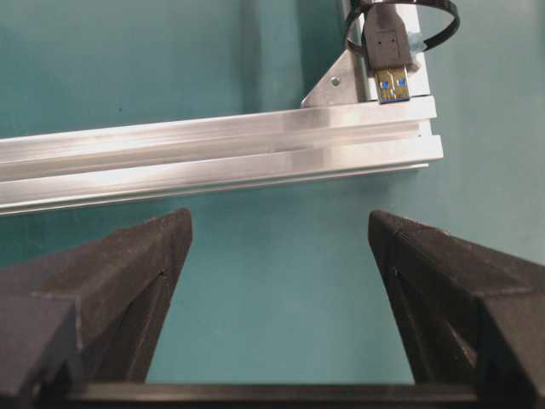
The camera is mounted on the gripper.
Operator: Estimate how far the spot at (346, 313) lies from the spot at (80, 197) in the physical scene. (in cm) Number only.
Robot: 13.3
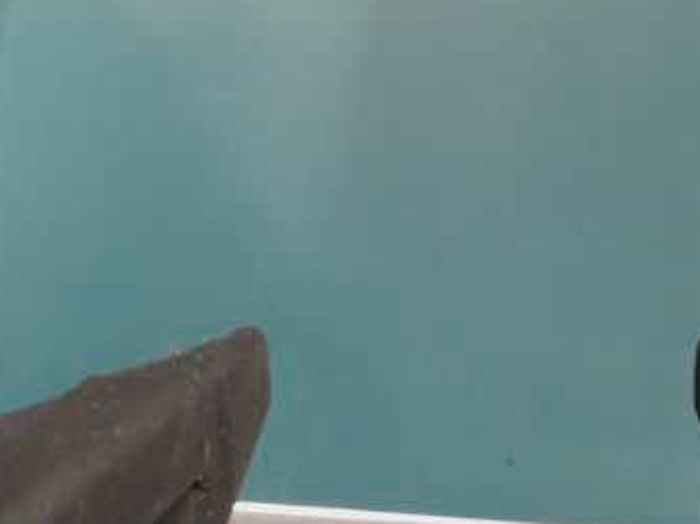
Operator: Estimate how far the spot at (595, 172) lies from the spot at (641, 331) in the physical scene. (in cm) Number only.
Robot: 3.7
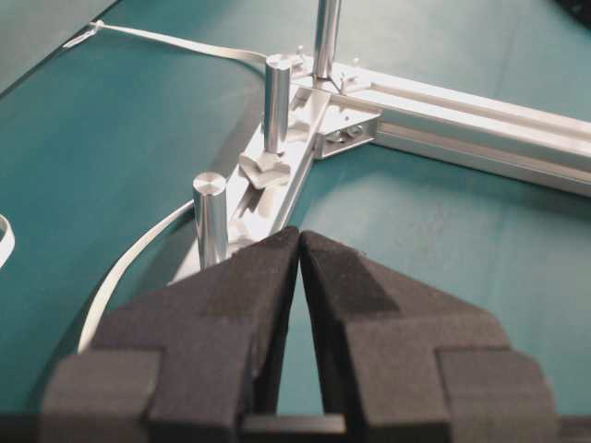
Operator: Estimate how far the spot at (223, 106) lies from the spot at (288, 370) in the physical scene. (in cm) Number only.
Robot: 19.0
